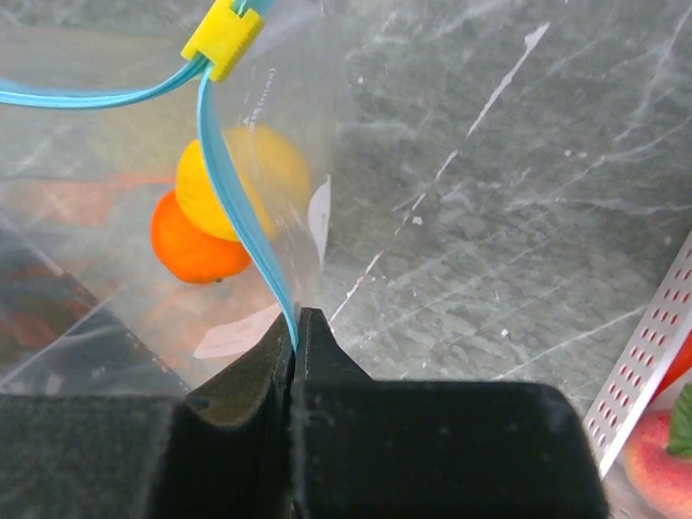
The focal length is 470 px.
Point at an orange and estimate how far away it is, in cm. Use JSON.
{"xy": [203, 258], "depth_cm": 32.0}
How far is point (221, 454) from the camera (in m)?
0.046
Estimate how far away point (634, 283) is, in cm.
34.0
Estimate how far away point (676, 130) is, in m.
0.330
